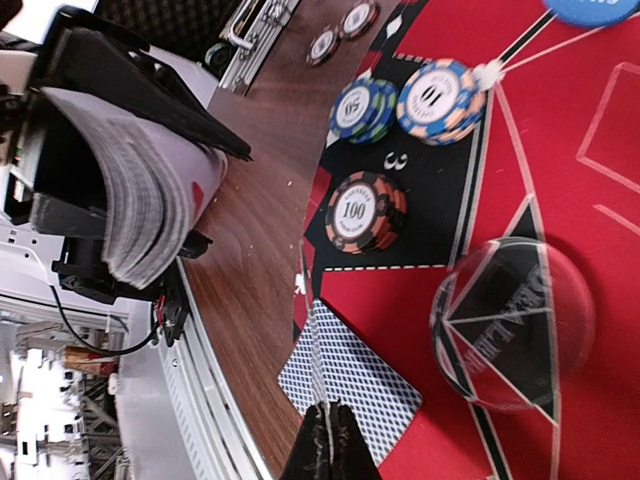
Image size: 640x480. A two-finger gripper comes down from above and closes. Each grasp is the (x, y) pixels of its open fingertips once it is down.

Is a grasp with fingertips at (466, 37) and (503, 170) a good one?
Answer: No

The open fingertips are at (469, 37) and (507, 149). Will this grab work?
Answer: No

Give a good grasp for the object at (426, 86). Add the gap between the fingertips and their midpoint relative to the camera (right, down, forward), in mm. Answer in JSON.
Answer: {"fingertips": [[402, 154], [488, 60]], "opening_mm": 63, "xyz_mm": [56, -60, 144]}

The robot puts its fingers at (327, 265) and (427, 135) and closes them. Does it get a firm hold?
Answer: No

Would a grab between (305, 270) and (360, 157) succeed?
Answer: No

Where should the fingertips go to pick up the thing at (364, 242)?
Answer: [[348, 274], [391, 158]]

